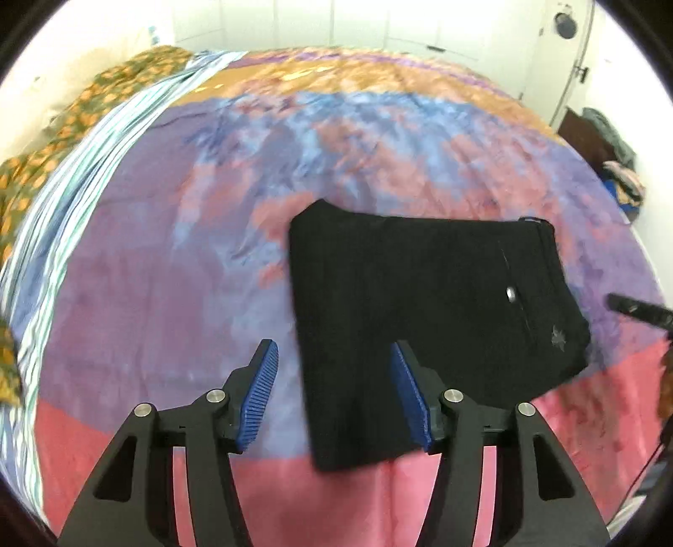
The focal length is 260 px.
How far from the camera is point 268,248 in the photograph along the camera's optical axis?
10.01 inches

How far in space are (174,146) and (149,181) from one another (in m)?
0.098

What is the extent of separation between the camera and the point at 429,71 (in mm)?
677

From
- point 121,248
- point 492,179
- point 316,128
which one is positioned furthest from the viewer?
point 316,128

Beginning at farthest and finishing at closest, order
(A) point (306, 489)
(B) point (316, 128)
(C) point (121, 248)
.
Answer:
(B) point (316, 128) > (C) point (121, 248) > (A) point (306, 489)

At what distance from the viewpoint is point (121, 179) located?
0.307 m

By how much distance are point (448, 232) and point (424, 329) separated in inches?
3.93

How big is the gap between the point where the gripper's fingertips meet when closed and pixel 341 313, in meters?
0.065

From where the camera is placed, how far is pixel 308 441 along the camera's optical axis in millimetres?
169

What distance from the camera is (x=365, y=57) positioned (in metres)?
0.730

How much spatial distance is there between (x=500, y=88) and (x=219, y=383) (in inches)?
57.02

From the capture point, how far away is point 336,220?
245 mm

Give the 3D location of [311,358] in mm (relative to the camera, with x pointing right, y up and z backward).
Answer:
(-15, -57, -179)

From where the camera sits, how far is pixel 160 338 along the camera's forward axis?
0.199 meters

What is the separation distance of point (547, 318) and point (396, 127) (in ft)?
1.237

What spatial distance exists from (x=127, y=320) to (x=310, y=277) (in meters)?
0.197

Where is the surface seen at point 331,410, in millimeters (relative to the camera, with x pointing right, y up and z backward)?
(-1, -87, -157)

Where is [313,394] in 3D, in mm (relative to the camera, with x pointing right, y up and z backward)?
(-14, -79, -165)

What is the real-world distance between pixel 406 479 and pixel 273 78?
2.762ft

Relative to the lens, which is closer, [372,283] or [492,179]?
[372,283]

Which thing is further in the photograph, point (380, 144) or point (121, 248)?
point (380, 144)

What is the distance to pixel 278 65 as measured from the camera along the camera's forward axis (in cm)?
63.0

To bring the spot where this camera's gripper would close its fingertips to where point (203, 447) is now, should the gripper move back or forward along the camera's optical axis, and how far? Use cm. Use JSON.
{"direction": "back", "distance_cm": 7.9}

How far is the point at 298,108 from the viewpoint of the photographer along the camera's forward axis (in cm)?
42.6

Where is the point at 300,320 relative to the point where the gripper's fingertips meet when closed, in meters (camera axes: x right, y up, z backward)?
(-0.025, 0.003, -0.068)

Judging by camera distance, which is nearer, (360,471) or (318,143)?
(360,471)

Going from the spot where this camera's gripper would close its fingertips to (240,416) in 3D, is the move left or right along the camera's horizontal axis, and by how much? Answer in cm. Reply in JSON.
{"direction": "left", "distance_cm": 2.8}
